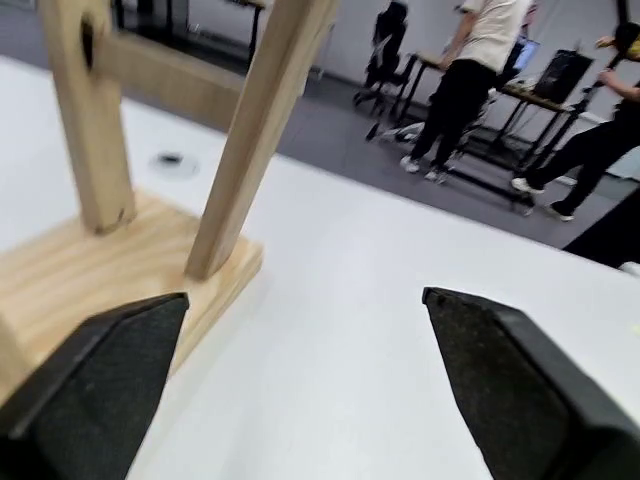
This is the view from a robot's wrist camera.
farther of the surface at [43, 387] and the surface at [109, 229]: The surface at [109, 229].
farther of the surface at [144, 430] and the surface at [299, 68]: The surface at [299, 68].
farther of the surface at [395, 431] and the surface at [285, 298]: The surface at [285, 298].
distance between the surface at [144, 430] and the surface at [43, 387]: 3 cm.
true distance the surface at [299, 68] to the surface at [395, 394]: 20 cm.
